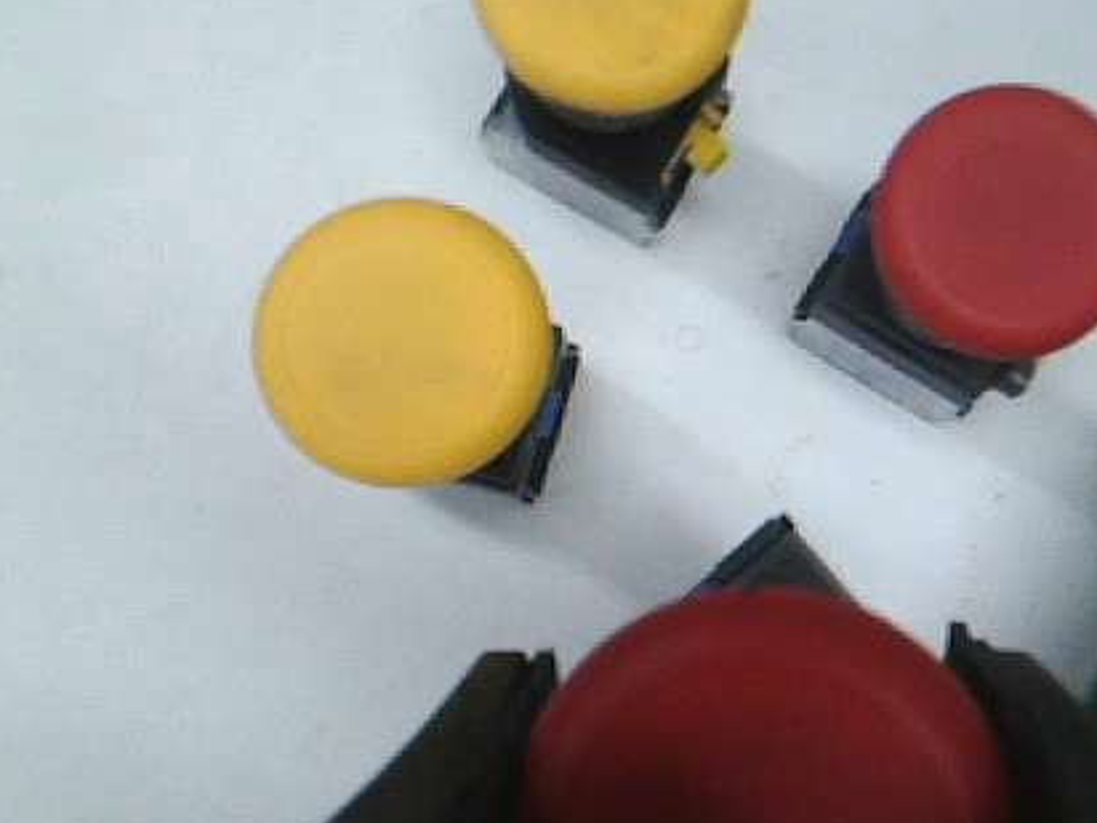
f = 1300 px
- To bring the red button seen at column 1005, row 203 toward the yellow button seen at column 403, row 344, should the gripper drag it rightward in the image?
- No
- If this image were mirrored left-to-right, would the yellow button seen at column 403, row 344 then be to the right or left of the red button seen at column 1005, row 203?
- Right
